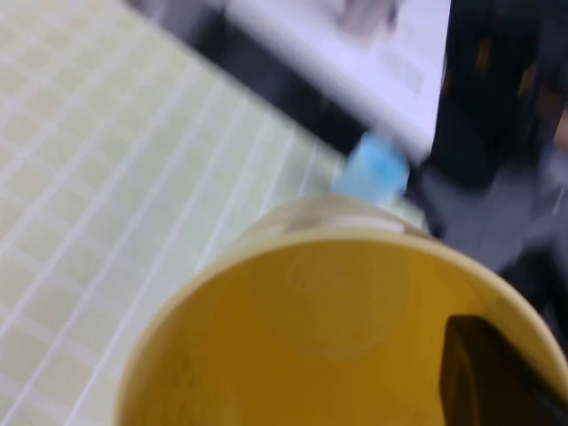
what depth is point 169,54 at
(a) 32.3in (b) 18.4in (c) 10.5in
a

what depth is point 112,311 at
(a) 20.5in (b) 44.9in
a

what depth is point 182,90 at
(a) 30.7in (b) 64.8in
a

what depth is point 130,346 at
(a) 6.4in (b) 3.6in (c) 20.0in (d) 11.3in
c

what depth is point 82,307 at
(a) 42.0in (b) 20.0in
b

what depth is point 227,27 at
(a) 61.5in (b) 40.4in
b

